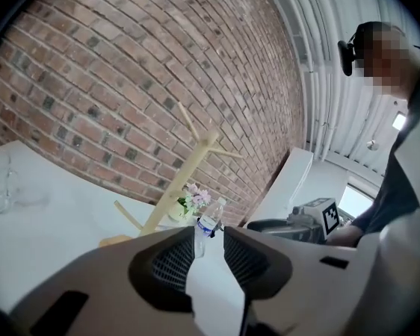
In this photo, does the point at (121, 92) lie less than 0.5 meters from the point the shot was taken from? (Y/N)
Y.
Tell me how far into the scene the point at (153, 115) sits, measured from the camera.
0.371 meters.
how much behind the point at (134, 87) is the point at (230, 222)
0.818 meters.
